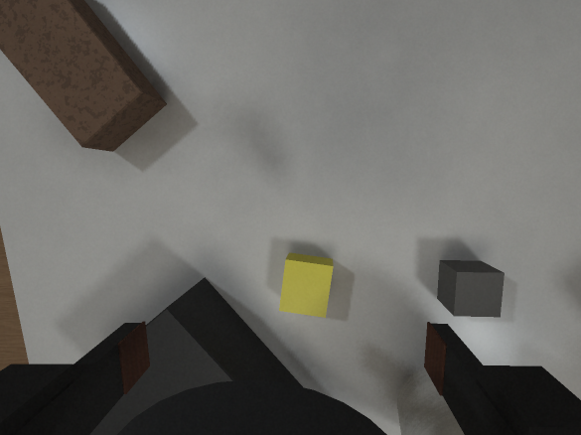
- Does the block near <470, 288> lie left or right of the jaws?
- Pretty sure it's right.
- Is the target, the box near <73, 64>, left or right of where the fingers are?
- Confirmed: left.
- How far left/right must the TCP travel to sit in line with the block near <306, 284> in inches?
- About 0.2 inches to the right.
- Relative to the hand, does the point at <185, 18> fall on the left or right?
- Should be left.
- Tell me the horizontal and vertical moves to align the end effector with the point at <192, 350>. Measure in inches.
- 2.3 inches to the left and 1.6 inches down should do it.
- After going 2 inches forward, am I still short of the block near <470, 288>? Answer yes or no.
- Yes.
